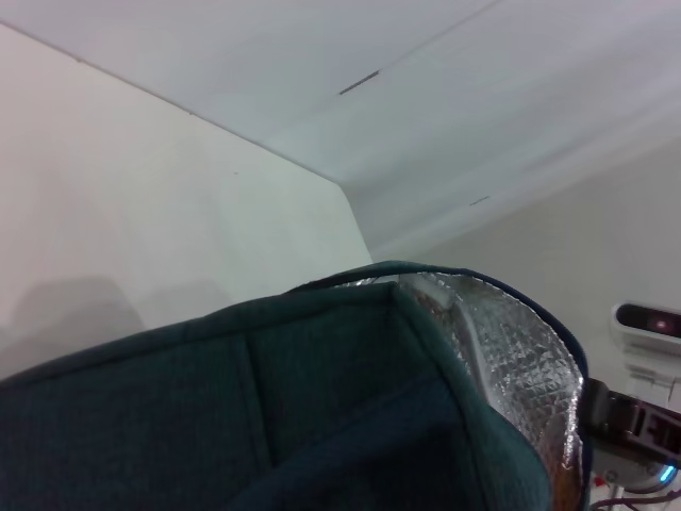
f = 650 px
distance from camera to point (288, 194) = 69cm.
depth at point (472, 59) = 63cm.
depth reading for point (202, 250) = 49cm.
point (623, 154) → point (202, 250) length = 103cm.
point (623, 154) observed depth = 126cm.
